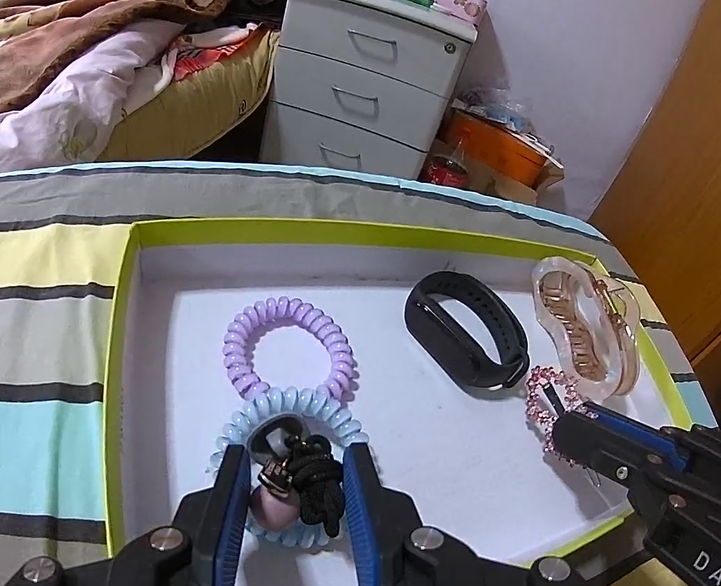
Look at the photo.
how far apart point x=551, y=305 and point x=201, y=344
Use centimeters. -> 19.2
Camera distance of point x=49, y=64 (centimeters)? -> 42.4
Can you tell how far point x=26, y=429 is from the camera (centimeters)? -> 11.1
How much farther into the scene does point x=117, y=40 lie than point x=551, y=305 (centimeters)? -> 25.6
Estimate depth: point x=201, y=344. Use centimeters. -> 15.9
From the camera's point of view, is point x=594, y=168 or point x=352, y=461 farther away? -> point x=594, y=168
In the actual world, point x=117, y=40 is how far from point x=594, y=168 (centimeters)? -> 136.4
